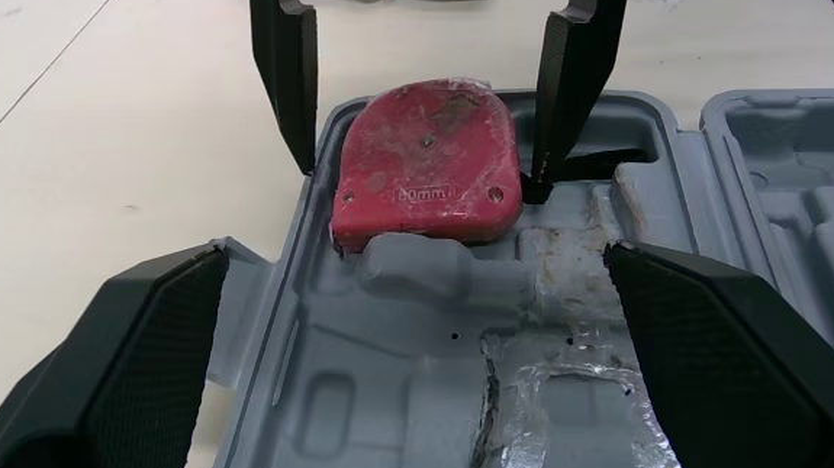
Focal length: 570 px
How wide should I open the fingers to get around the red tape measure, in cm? Probably around 5.8 centimetres.
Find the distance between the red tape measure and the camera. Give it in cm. Around 18.0 centimetres.
